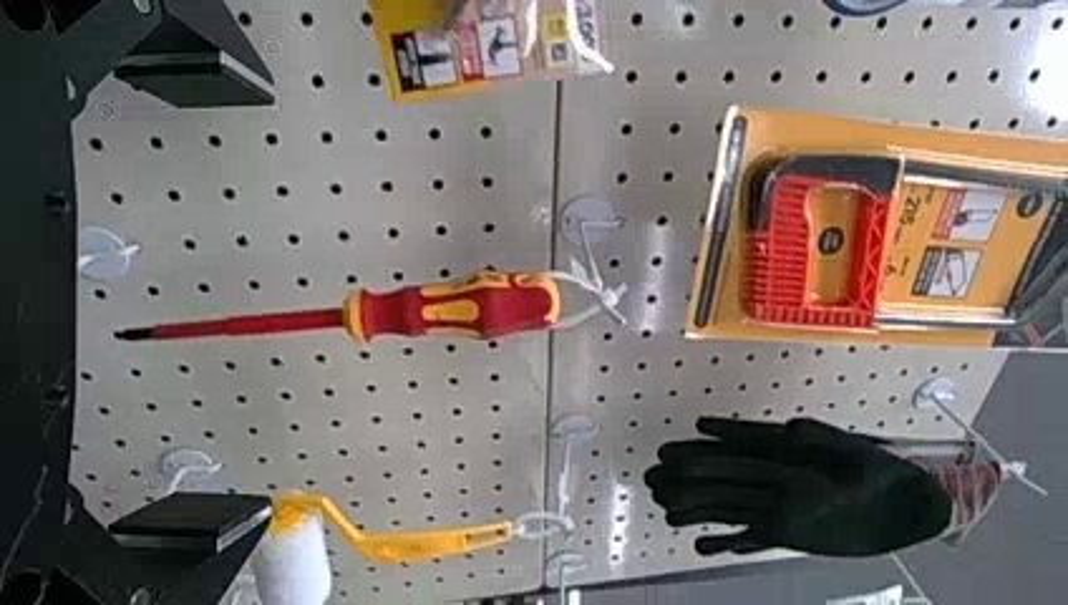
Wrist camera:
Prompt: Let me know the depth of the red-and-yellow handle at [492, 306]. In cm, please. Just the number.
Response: 25.2

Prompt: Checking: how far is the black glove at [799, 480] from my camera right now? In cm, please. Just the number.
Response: 36.5

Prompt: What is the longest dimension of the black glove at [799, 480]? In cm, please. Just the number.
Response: 19.2

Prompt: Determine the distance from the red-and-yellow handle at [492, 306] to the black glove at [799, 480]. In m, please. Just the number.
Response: 0.257

